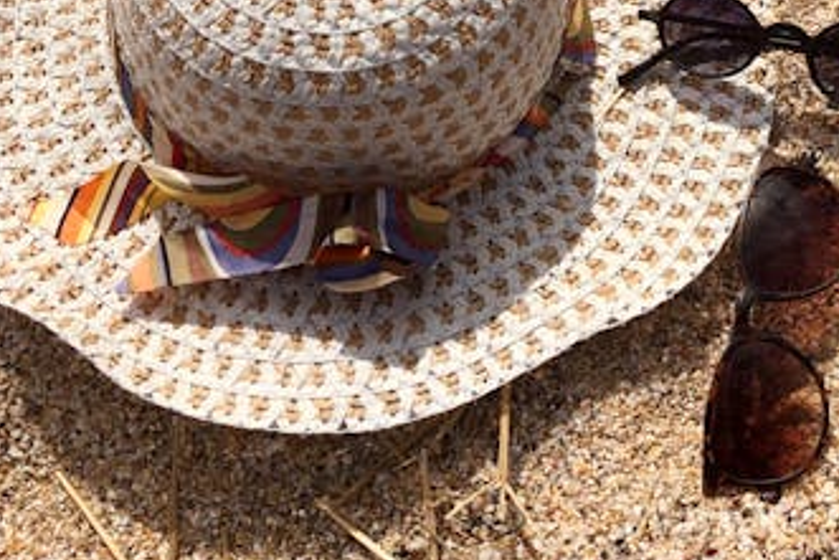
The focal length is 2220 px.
How far away from the viewer does the black sunglasses @ <827, 51> sit in cm? Just the number. 97.5
What's the z-distance of the sunglass lens @ <794, 234> from the camera in cm? Just the number. 94.0
